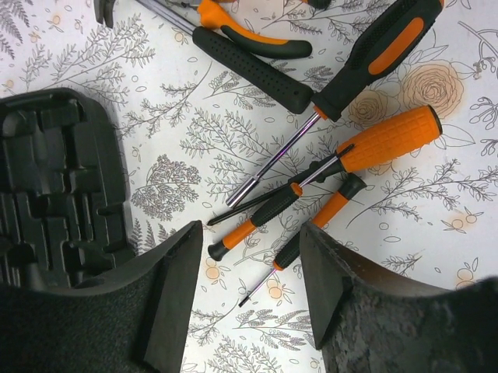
(1) If only the gripper can be moved, which way, left or right, should it go in the camera image to line up with the orange-and-black screwdriver at x=410, y=130?
Solution: Right
(2) If you guide a person facing the camera toward the orange-and-black screwdriver at x=410, y=130 by clock directions, with 12 straight ahead, is it closer to 3 o'clock or 9 o'clock?
Solution: 9 o'clock
